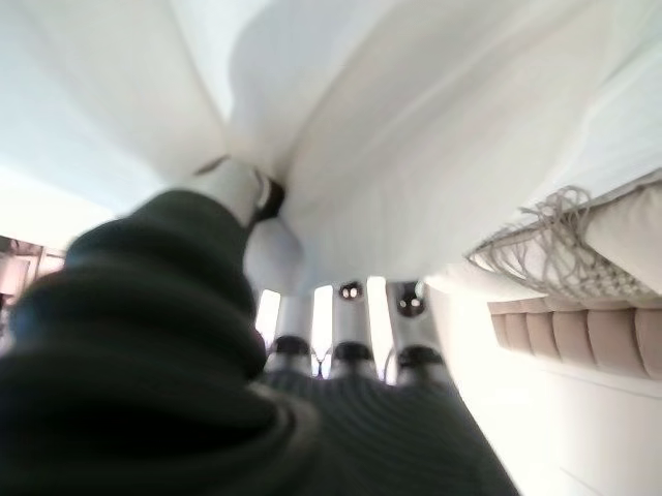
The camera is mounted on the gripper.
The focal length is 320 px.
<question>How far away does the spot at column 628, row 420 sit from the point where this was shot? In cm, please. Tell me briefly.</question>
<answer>Estimated at 115.6 cm.</answer>
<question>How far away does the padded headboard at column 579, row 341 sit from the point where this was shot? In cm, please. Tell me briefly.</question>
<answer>Estimated at 116.7 cm.</answer>
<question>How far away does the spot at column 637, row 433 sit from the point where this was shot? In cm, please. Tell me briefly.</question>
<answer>Estimated at 111.3 cm.</answer>
